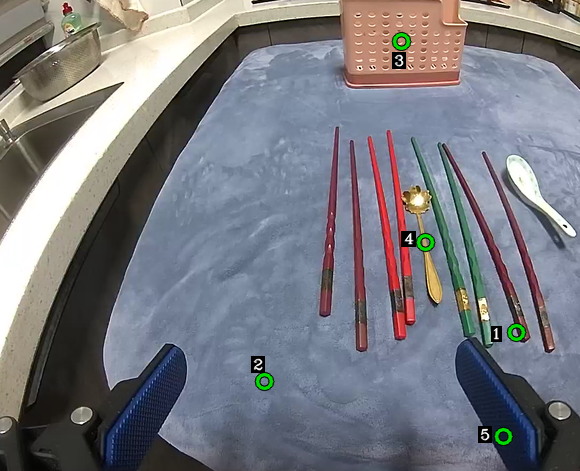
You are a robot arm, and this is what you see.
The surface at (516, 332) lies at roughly 0.207 metres from the camera.
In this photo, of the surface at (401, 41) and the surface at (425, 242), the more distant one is the surface at (401, 41).
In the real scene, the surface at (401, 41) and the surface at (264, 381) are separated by 0.452 metres, point to point.
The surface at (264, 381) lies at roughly 0.227 metres from the camera.
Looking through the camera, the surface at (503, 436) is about 0.062 metres away.
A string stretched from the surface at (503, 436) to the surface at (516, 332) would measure 0.190 metres.
